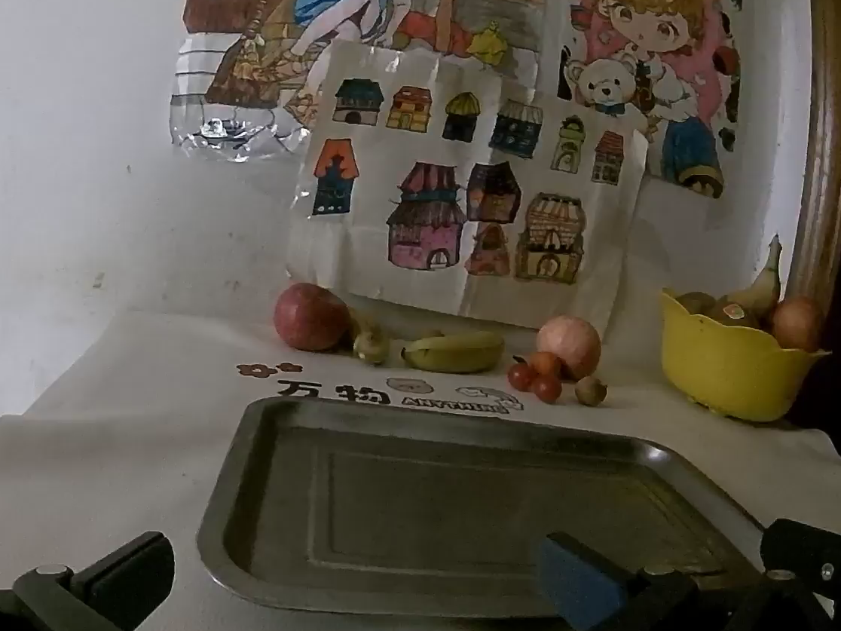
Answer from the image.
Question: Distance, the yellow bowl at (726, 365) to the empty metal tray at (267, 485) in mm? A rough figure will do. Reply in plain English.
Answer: Estimated: 456 millimetres.

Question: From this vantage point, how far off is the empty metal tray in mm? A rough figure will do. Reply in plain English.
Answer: The depth is 283 millimetres.

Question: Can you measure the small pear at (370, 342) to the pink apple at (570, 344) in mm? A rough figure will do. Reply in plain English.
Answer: I get 200 millimetres.

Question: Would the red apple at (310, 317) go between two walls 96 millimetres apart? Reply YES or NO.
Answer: YES.

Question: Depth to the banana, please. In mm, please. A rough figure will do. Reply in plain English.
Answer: Its depth is about 505 millimetres.

